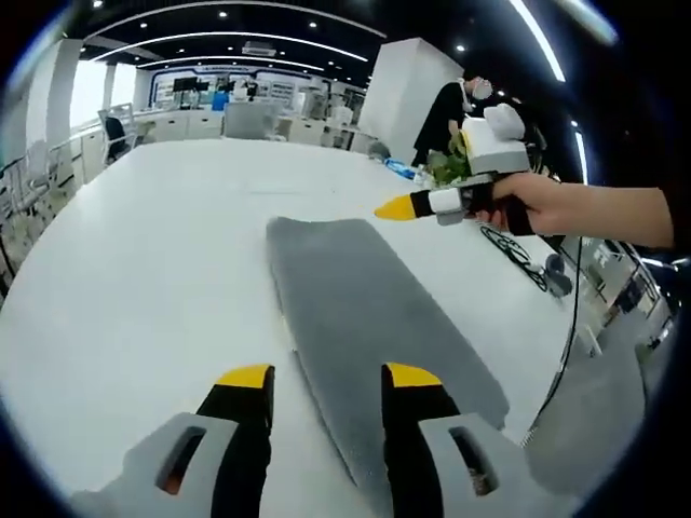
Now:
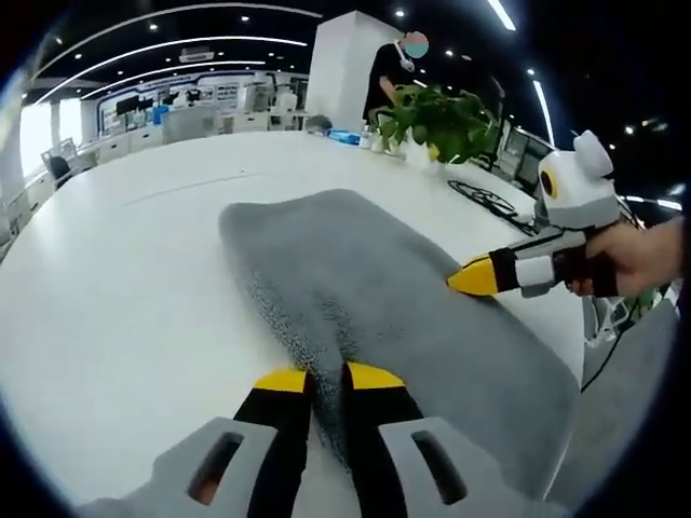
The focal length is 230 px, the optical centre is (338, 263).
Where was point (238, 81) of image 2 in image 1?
[293, 82]
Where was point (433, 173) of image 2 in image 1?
hidden
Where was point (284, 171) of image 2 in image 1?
[362, 198]
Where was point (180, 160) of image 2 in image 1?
[268, 163]
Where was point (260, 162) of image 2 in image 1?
[341, 185]
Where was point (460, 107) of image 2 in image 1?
hidden
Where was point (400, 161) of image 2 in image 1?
hidden
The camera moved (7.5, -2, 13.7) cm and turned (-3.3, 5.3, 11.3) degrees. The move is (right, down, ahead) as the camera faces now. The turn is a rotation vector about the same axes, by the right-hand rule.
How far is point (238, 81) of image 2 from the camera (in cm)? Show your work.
Same point in image 1: (293, 82)
Lens distortion: too large to triangulate
Estimated depth ≈ 405.3 cm
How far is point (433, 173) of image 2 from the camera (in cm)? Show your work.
Same point in image 1: hidden, so can't triangulate
Estimated depth ≈ 63.8 cm
